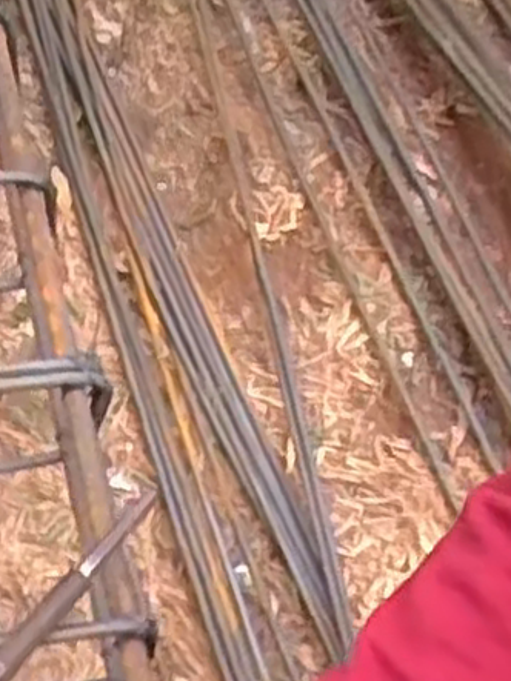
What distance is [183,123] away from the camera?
108.9cm

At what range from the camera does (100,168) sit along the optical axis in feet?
3.46

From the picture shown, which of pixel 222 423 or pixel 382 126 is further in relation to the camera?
pixel 382 126

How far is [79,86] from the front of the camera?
1.10m

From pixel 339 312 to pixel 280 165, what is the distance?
0.542ft

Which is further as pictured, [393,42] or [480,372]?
[393,42]

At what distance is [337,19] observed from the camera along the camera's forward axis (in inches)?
43.46

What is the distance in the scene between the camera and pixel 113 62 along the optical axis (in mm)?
1124

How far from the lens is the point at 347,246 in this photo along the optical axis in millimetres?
1034

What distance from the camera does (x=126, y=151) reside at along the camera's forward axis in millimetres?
1087

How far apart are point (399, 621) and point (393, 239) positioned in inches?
26.82

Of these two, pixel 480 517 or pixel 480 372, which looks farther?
pixel 480 372

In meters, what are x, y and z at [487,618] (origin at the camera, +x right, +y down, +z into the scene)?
(0.077, 0.094, 0.381)

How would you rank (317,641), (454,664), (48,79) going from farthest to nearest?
(48,79)
(317,641)
(454,664)

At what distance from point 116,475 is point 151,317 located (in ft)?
0.50

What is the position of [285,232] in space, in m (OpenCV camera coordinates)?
(0.026, -0.097, 1.038)

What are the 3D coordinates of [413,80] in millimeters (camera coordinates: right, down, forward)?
(145, -242, 1088)

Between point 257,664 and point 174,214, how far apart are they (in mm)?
423

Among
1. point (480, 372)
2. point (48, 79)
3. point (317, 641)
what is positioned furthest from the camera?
point (48, 79)

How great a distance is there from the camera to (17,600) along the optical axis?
838 mm

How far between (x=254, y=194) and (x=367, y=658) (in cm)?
70.6

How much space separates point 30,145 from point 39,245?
0.48 meters

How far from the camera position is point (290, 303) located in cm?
101.0
